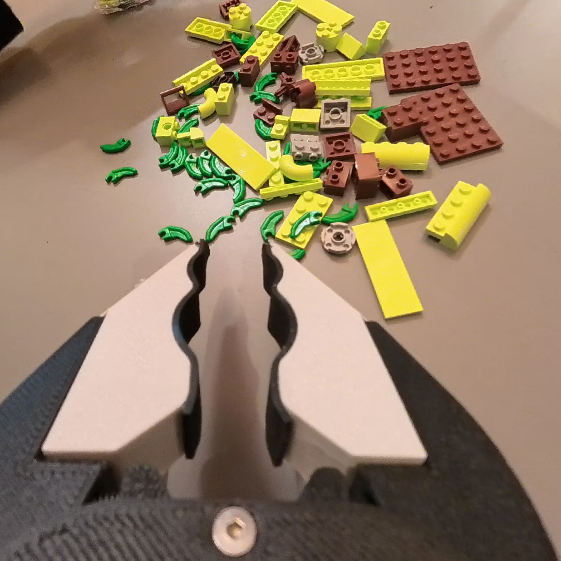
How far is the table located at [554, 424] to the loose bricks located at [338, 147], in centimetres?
Somewhere around 15.4 cm.
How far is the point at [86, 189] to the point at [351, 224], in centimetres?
Somewhere around 15.6 cm.
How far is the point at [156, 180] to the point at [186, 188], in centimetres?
Somewhere around 2.0 cm.
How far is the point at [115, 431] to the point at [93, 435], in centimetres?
Somewhere around 0.4 cm.
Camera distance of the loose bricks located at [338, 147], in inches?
Around 8.1 in.
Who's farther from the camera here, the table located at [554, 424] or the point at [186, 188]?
The point at [186, 188] sits farther back.
